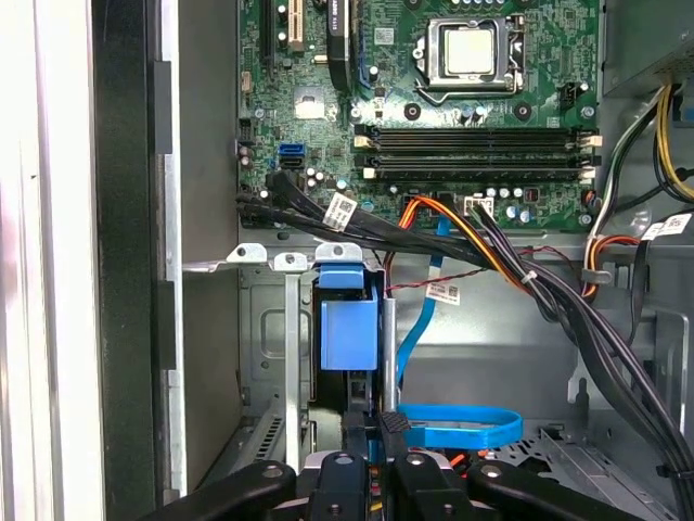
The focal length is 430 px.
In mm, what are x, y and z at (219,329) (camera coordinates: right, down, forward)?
(-78, 39, 268)

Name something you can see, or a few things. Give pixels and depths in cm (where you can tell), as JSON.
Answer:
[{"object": "blue flat cable", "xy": [461, 437]}, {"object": "disk", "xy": [349, 331], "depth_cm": 16.2}]

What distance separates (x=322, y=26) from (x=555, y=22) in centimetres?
15.9

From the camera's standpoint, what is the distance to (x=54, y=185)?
0.327 metres

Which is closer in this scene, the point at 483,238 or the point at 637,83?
the point at 483,238

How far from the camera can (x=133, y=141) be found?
144 mm

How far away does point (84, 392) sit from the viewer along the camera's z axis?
0.333m

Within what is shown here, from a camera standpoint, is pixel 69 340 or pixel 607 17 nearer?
pixel 607 17

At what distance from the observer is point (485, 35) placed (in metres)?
0.287

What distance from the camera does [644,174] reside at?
299 mm

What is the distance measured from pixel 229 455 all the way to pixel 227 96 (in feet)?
0.737

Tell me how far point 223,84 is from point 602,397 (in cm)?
30.1

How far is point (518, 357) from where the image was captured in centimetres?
31.9

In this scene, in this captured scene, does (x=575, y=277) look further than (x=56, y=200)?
No

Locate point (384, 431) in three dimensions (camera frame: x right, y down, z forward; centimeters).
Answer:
(1.3, 5.4, 14.1)

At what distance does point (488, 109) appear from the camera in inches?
11.52

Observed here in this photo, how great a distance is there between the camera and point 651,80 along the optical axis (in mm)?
271

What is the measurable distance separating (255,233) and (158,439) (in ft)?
0.591
